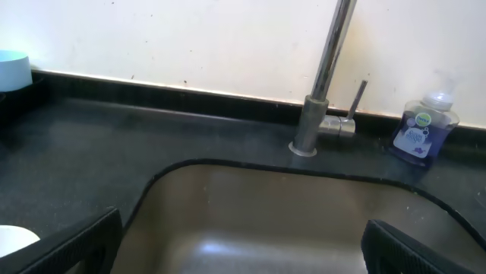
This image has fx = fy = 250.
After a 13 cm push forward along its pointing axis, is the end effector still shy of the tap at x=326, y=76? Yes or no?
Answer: yes
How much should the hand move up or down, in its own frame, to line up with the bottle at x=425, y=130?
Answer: 4.0 in down
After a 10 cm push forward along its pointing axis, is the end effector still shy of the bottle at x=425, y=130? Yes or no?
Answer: yes
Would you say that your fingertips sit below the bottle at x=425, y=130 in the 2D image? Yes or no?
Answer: yes
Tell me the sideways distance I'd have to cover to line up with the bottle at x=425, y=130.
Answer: 11.6 in right
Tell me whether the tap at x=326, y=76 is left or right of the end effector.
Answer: right
